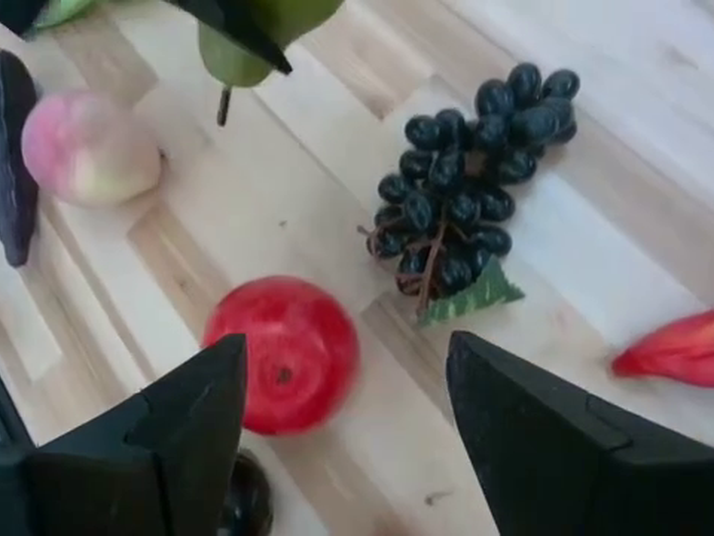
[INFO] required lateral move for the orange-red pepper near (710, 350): Right
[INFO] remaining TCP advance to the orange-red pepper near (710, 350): 85 mm
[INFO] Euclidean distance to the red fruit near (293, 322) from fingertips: 119 mm
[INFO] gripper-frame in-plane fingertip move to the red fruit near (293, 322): Left 17 mm, then down 47 mm
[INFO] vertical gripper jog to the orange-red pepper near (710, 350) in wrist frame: Down 50 mm
